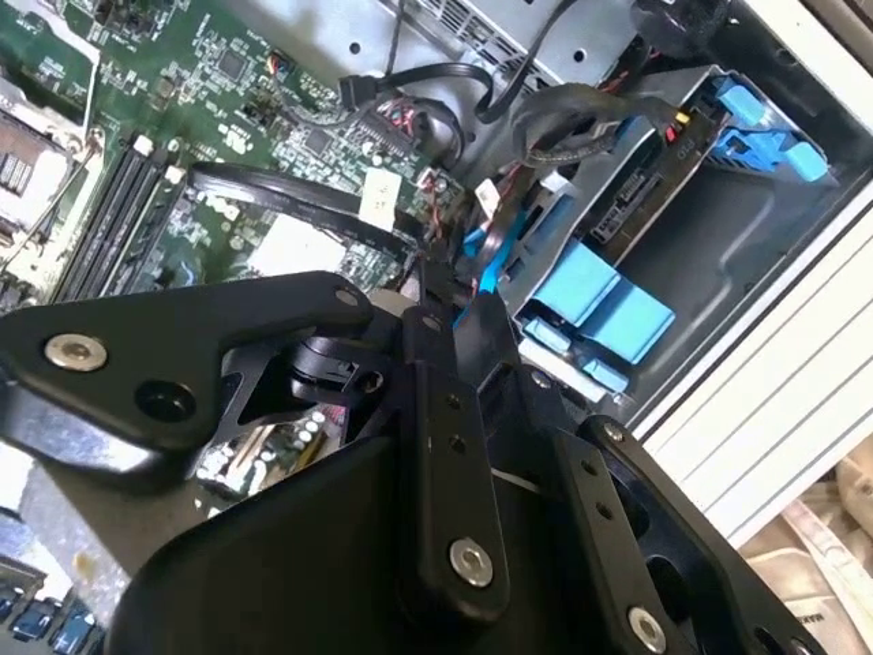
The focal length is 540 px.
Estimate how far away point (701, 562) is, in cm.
8.7
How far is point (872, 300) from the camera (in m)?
0.381
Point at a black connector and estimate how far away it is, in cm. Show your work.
Position in the image: (359, 89)
Edges: (340, 93), (378, 93)
Size in the image = 378 - 340 = 38 px
Actual size ≈ 2.0 cm
Depth = focal length * actual size / size in the image = 540 * 2.0 / 38 = 28.4 cm
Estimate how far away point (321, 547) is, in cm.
6.5
